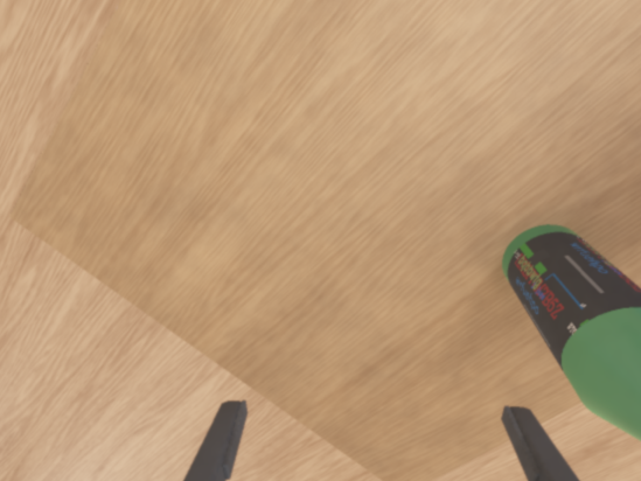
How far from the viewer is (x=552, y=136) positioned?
0.269 meters

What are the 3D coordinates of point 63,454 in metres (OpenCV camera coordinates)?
(-1.097, 0.915, 1.664)

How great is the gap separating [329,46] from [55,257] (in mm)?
1264

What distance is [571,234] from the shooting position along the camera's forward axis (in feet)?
0.931

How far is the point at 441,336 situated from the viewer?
363 millimetres

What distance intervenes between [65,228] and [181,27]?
22.5cm

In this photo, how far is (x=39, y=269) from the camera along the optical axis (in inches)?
48.12

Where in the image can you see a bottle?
(632, 362)

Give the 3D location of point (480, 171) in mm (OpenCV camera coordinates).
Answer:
(128, -56, 288)

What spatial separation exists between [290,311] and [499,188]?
222 millimetres

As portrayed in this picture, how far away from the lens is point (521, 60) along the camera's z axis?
250 mm

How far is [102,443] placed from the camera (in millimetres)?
1591

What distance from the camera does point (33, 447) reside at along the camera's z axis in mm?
1670

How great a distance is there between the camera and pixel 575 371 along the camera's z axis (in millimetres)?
205

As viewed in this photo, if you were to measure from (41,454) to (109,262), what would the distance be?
187.7 centimetres
